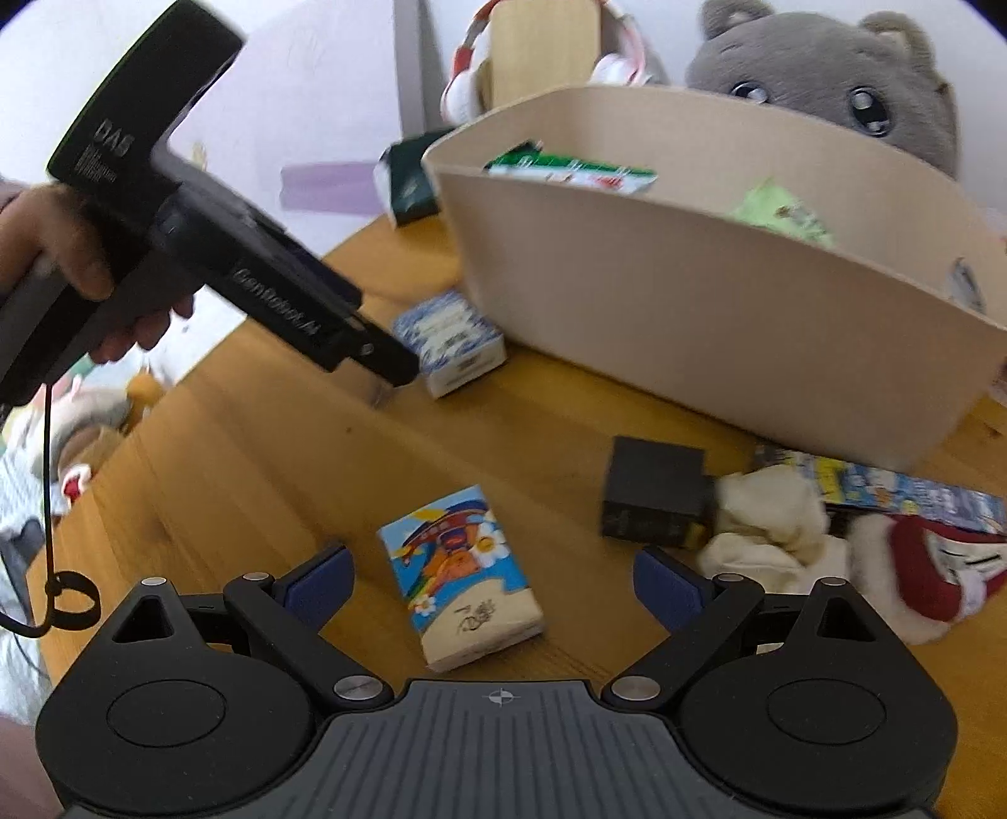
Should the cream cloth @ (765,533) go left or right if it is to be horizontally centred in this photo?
left

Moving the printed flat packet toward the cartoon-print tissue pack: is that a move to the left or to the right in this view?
left

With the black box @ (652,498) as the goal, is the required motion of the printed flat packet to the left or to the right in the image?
left

